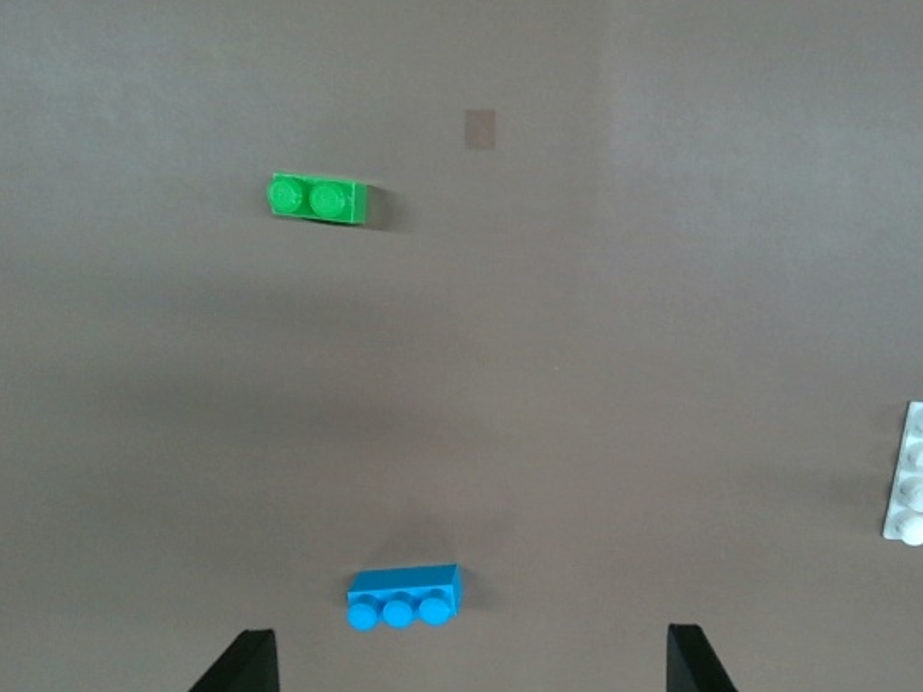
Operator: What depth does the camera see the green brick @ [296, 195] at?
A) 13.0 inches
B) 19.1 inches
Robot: B
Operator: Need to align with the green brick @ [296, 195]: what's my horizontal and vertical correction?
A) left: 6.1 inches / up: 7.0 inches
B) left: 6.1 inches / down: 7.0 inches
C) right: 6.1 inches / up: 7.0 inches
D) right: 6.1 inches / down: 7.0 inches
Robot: A
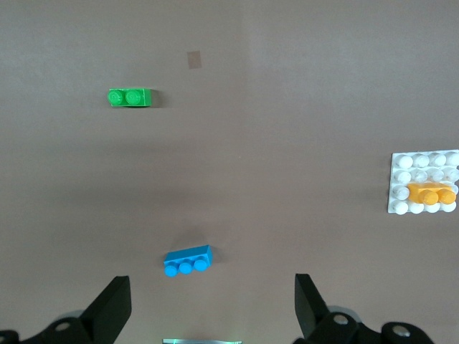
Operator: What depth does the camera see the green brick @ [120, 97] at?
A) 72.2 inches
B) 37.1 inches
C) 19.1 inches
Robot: C
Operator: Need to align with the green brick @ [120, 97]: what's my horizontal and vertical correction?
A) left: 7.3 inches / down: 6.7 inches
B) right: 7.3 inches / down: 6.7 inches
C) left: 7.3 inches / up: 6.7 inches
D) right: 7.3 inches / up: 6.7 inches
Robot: C
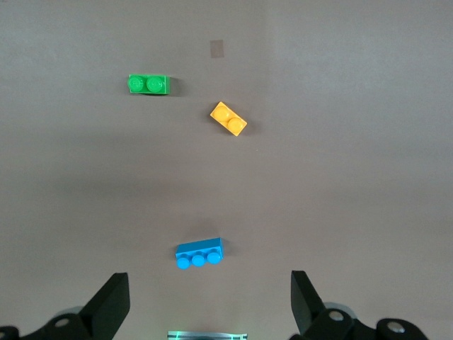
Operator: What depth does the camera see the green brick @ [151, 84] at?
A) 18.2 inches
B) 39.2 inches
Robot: A
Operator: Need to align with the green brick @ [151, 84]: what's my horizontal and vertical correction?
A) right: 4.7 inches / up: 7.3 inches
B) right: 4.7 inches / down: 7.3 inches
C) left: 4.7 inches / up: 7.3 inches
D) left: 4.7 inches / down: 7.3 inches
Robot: C
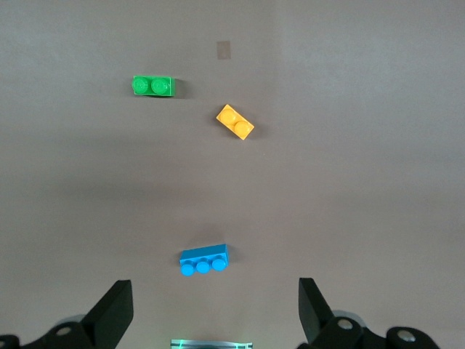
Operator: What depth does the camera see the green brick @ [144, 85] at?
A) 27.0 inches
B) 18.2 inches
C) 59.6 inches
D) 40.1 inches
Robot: B
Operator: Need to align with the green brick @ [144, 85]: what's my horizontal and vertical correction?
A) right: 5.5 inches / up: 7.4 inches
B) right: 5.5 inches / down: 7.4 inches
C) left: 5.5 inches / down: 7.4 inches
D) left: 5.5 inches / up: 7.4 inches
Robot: D
